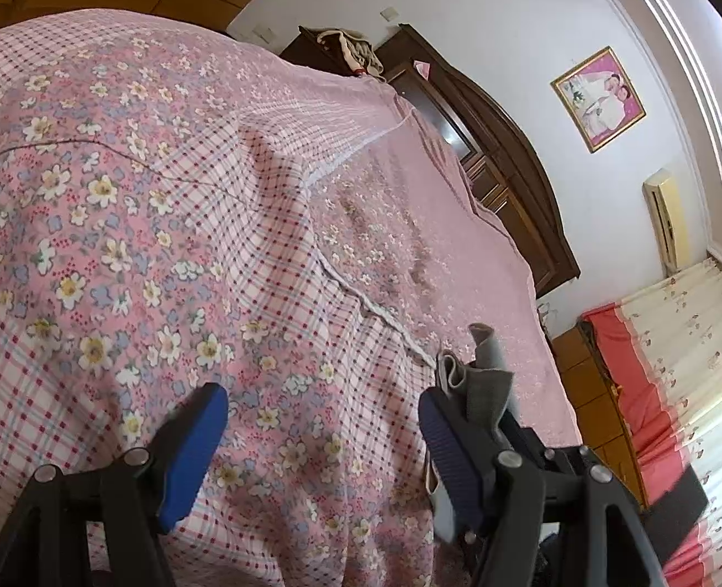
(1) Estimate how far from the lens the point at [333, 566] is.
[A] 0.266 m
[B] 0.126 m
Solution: B
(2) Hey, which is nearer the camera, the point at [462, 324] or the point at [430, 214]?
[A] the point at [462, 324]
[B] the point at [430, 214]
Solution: A
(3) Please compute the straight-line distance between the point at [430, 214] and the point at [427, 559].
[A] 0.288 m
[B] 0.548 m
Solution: B
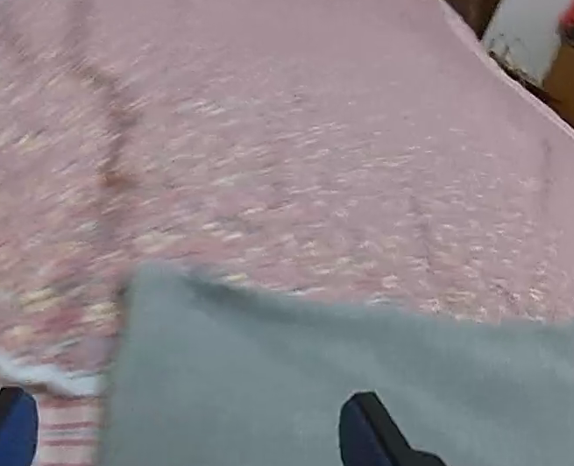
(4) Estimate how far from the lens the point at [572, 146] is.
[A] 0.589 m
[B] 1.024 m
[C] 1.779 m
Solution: B
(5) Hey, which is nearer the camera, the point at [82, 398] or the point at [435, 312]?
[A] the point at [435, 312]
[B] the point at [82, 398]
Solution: B
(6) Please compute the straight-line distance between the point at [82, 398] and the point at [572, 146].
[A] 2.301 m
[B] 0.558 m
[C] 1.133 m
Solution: C
